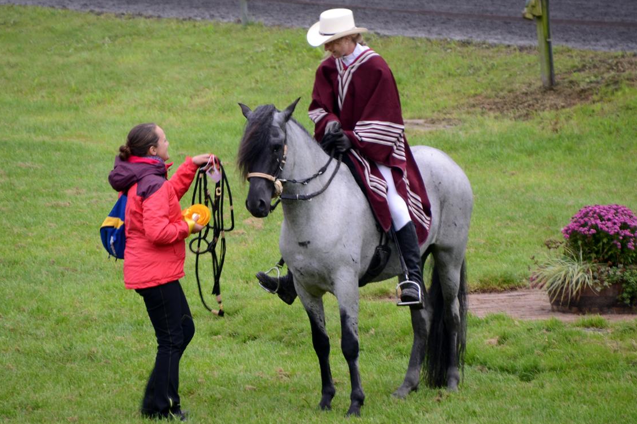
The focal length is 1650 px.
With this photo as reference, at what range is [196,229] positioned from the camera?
11415 millimetres

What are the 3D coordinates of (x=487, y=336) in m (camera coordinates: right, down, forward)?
(1.59, 1.17, 15.59)

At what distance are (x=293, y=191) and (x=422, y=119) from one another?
21998mm

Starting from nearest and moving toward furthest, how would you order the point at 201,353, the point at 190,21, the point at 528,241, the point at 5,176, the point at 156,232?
the point at 156,232, the point at 201,353, the point at 528,241, the point at 5,176, the point at 190,21

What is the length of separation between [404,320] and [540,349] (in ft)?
7.53

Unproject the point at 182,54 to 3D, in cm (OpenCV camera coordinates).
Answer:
(-346, -400, 4197)

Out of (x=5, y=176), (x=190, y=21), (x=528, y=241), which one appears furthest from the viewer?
(x=190, y=21)

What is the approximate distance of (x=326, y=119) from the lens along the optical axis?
12492mm

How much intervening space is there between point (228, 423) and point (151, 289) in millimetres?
1185

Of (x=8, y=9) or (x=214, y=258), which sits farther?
(x=8, y=9)

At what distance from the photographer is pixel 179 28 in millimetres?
44782

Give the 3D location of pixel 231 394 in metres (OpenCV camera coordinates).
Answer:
(-0.70, 1.45, 13.18)

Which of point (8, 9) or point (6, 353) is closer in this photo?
point (6, 353)

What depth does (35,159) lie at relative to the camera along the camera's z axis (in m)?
29.5

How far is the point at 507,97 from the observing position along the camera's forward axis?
33743 millimetres

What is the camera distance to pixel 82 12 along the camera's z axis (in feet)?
156

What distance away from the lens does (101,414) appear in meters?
12.1

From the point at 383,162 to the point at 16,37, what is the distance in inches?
1349

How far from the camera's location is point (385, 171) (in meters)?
12.3

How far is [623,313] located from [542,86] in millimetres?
17305

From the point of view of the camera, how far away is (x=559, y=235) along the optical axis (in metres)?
21.8

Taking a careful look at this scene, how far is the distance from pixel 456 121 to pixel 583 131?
338cm

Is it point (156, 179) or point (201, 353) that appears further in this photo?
point (201, 353)
